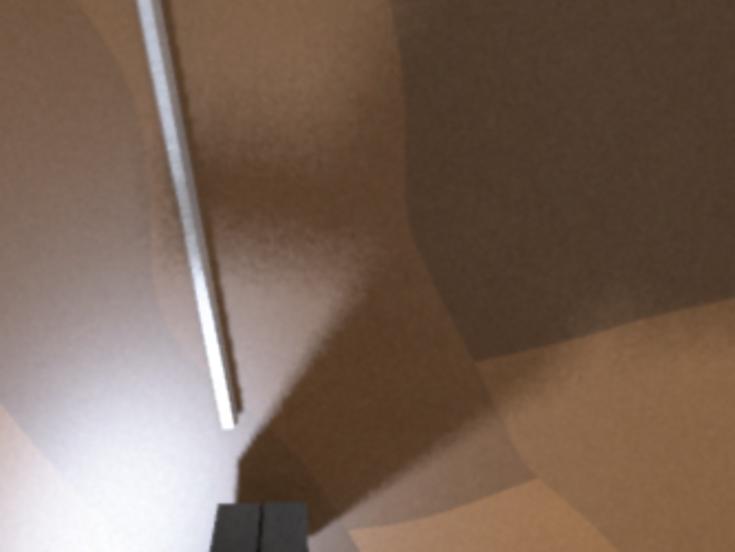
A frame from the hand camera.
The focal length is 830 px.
- fingertips to the hex key: 0.08 m
- range to the surface at (261, 82) from gripper tips: 0.07 m
- distance from fingertips to the surface at (76, 489): 0.03 m
